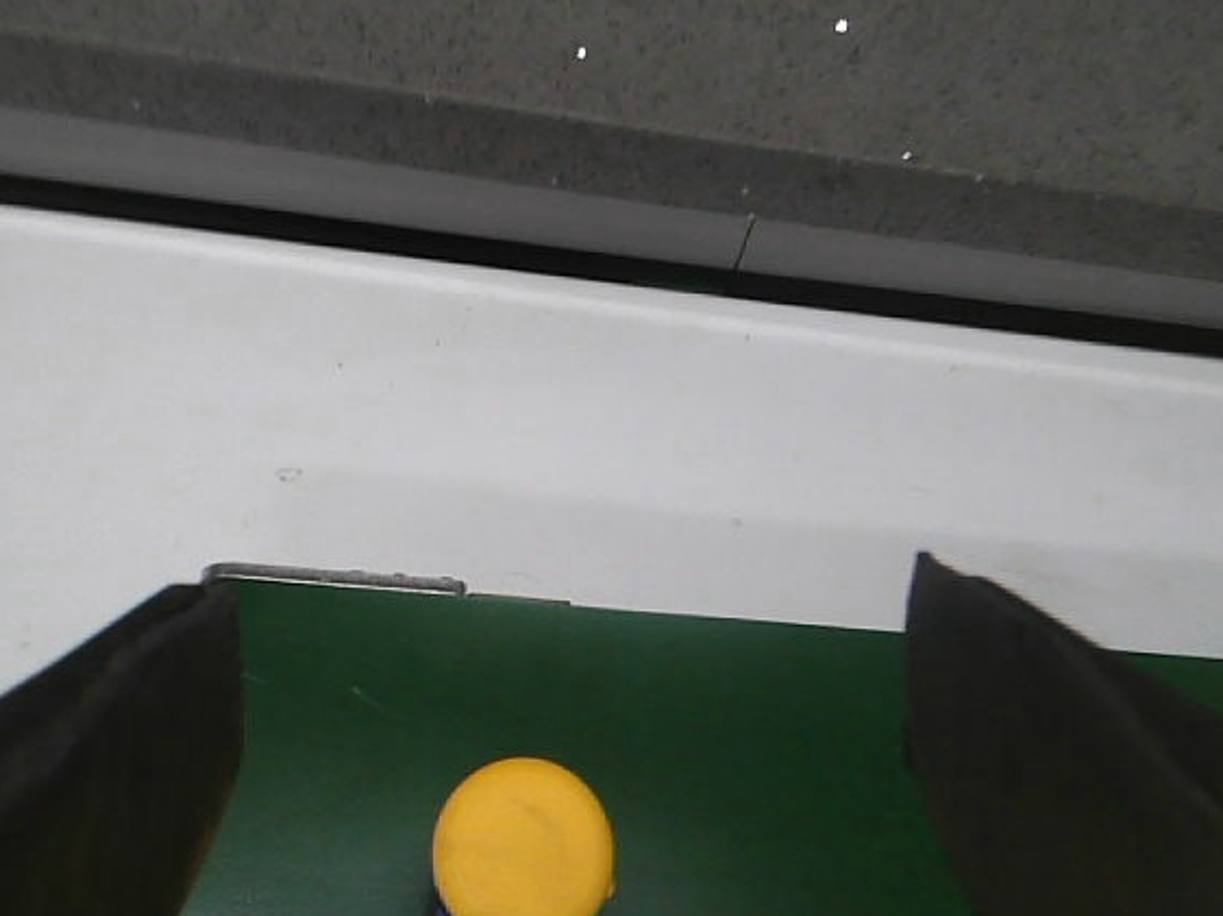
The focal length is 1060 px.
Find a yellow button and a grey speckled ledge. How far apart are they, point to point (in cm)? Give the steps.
Yellow button: pixel (523, 853), depth: about 22.3 cm
Grey speckled ledge: pixel (636, 40), depth: about 44.1 cm
Offset across the image: about 24.6 cm
Depth offset = 44.1 - 22.3 = 21.8 cm
Total distance = sqrt(offset across the image^2 + depth offset^2) = sqrt(24.6^2 + 21.8^2) = 32.9 cm
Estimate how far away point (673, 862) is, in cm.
29.5
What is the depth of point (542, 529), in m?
0.42
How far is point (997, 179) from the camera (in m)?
0.42
